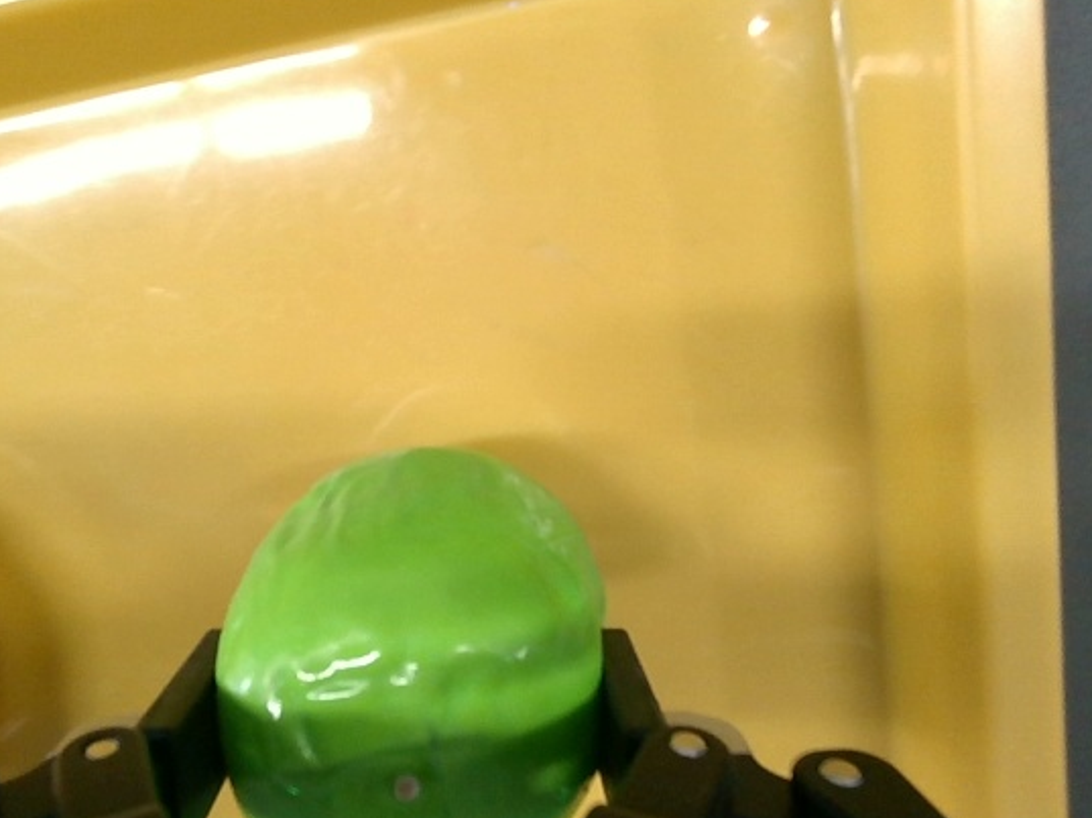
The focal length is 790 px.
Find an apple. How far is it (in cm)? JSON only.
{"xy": [409, 668], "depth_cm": 12.1}
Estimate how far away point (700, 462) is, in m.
0.178
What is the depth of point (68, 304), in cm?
19.2
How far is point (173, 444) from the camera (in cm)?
19.6
